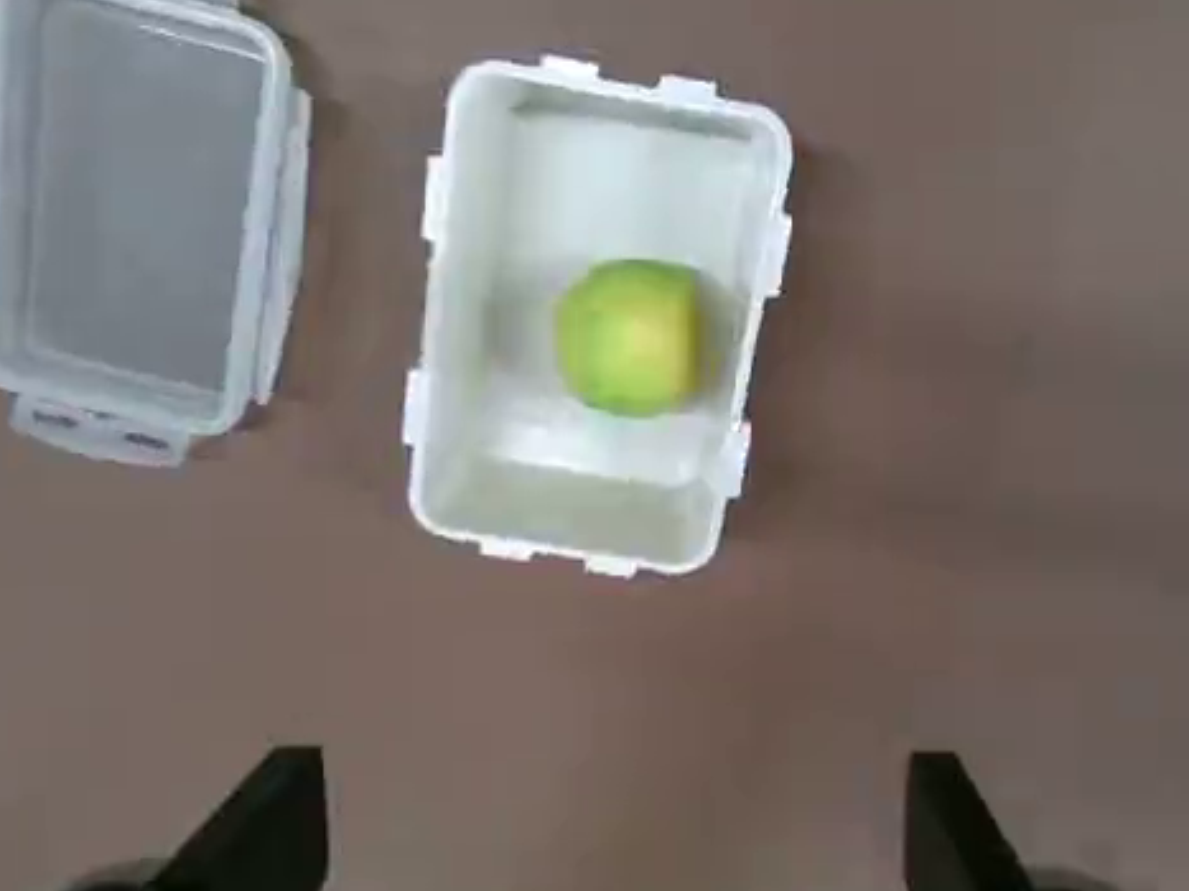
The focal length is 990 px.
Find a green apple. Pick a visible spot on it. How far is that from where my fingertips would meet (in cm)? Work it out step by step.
Where the fingertips would meet: pixel (621, 767), depth ≈ 15.6 cm
Green apple: pixel (632, 339), depth ≈ 48.3 cm
Forward = object depth - fingertip depth = 48.3 - 15.6 = 32.7 cm
Right of the fingertips ≈ -1.2 cm
Down from the fingertips ≈ -10.3 cm
Total distance = √(forward² + right² + down²) = √(32.7² + (-1.2)² + (-10.3)²) = 34.3 cm
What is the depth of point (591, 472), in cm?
57.2
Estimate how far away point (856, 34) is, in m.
0.513
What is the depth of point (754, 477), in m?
0.578
